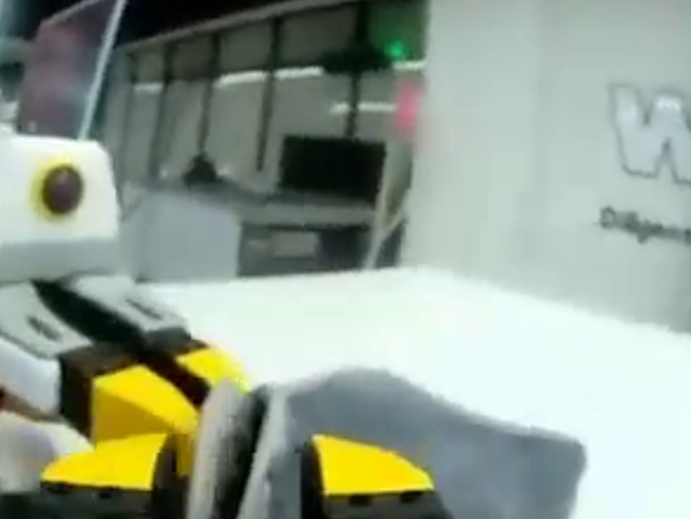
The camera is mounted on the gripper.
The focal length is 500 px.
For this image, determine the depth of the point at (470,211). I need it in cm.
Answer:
256.8 centimetres
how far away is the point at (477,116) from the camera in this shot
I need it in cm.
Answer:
249.9 centimetres
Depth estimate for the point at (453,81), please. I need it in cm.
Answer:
255.2 centimetres
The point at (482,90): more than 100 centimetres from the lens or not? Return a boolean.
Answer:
true
